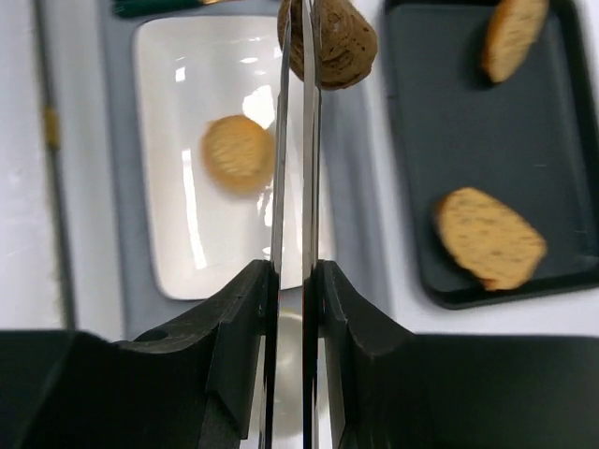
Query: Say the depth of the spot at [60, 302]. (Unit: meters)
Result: Around 0.309 m
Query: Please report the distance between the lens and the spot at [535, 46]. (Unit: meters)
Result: Around 0.419 m
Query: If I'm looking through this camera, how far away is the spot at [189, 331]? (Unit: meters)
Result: Around 0.079 m
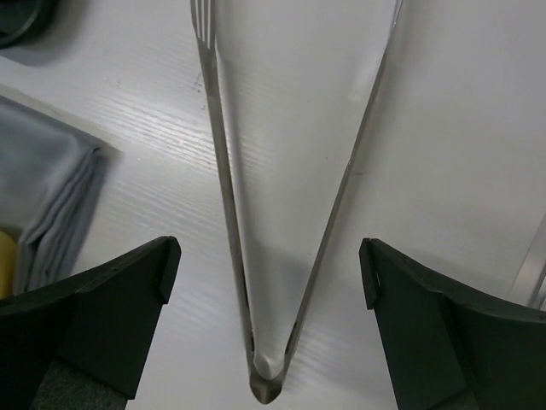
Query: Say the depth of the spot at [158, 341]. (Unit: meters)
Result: Around 0.231 m
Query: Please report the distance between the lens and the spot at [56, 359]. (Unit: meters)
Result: Around 0.076 m
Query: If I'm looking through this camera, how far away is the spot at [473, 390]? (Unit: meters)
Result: Around 0.068 m
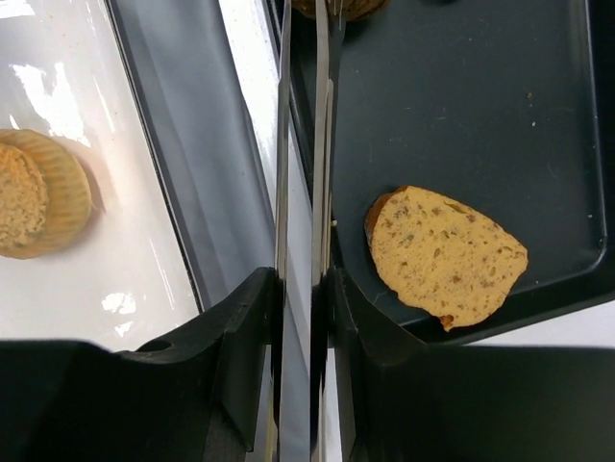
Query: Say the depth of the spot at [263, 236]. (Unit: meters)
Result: Around 0.241 m
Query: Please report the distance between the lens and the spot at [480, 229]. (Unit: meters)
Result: Around 0.253 m
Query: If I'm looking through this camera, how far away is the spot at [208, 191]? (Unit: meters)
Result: Around 0.236 m
